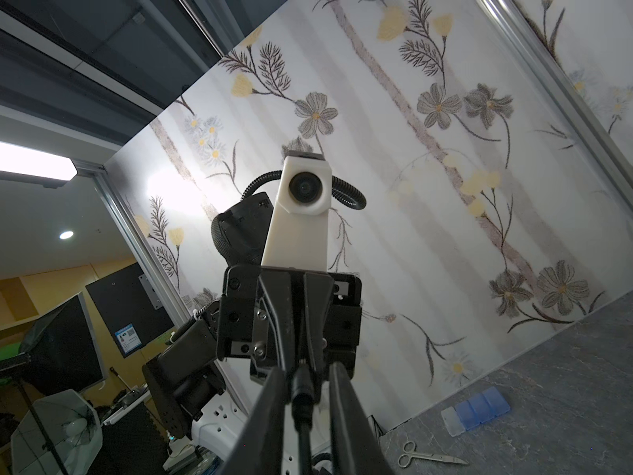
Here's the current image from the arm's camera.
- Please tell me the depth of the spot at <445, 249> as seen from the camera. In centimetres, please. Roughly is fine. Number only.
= 66
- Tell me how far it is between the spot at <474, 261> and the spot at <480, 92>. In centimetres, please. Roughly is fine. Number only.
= 36
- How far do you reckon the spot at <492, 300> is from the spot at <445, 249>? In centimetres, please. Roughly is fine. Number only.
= 15
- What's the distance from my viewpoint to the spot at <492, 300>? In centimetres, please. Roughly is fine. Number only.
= 65
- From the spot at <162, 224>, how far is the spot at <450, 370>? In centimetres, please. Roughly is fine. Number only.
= 84
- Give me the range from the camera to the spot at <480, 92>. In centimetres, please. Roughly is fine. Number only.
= 63
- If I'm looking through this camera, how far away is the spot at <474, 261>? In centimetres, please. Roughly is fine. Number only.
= 65
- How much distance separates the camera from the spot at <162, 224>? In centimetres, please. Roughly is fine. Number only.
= 75
